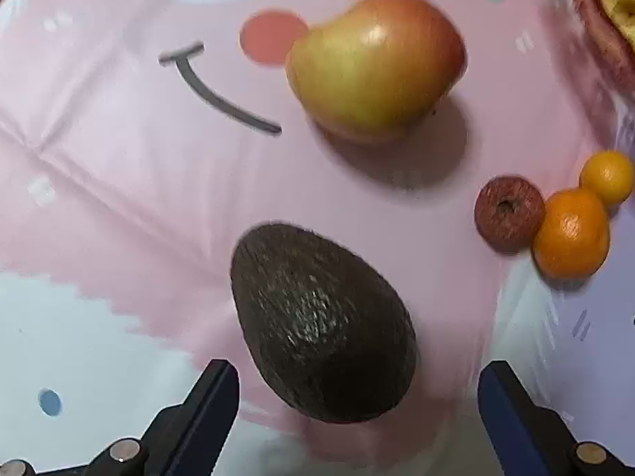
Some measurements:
If y increases upward from the bottom of the image, is the y of the dark avocado minus the y of the red-yellow mango negative or positive? -> negative
Suppose a haze effect is added that grows stronger toward the top of the picture; which of the dark avocado or the red-yellow mango looks hazier? -> the red-yellow mango
